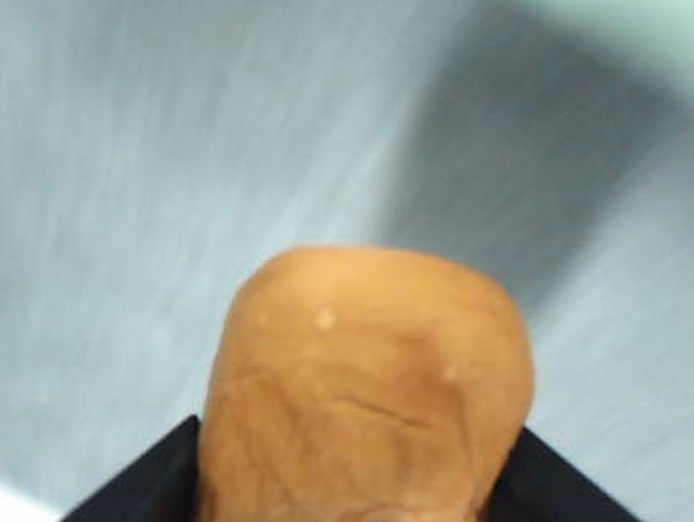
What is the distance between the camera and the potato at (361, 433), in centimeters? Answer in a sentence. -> The camera sees the potato at (361, 433) at a depth of 9.8 cm.
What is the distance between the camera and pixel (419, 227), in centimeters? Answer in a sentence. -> The camera sees pixel (419, 227) at a depth of 20.8 cm.
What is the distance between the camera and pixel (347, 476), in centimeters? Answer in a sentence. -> The camera sees pixel (347, 476) at a depth of 9.9 cm.
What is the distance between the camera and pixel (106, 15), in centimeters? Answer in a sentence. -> The camera sees pixel (106, 15) at a depth of 19.5 cm.
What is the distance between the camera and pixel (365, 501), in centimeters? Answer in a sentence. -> The camera sees pixel (365, 501) at a depth of 9.9 cm.
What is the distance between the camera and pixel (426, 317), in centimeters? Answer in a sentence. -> The camera sees pixel (426, 317) at a depth of 10.1 cm.
